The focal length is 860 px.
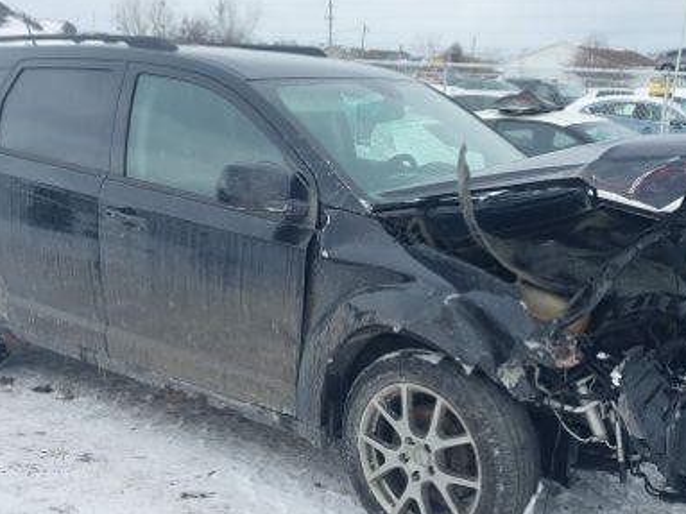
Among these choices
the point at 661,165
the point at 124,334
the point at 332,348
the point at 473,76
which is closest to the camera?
the point at 661,165

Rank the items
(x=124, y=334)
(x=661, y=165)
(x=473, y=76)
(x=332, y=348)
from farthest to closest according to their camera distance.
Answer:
1. (x=473, y=76)
2. (x=124, y=334)
3. (x=332, y=348)
4. (x=661, y=165)

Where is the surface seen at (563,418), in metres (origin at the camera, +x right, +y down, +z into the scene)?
(0.78, 0.57, 3.00)

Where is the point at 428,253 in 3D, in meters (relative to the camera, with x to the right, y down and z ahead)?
(0.32, -0.01, 3.19)

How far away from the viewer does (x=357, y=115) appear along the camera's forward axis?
3.98 m

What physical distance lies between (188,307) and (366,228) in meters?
0.96

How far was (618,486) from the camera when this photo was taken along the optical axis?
3.82m

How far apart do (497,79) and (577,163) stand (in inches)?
796

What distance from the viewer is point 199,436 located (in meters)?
4.19

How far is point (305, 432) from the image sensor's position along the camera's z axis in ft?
11.6

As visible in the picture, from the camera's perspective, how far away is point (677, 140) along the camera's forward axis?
10.1 feet

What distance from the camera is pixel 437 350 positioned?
10.2ft

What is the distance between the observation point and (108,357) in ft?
13.7

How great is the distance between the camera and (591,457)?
313 cm

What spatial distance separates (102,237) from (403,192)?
150 centimetres

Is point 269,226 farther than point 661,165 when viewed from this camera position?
Yes

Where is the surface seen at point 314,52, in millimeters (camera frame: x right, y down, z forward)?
(-166, -1174, 5033)

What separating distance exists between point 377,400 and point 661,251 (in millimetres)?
1278

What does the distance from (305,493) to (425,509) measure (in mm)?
689

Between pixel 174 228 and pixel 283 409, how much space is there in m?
0.92

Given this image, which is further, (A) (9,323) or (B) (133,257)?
(A) (9,323)

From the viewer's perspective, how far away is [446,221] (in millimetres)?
3294

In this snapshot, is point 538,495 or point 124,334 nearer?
point 538,495
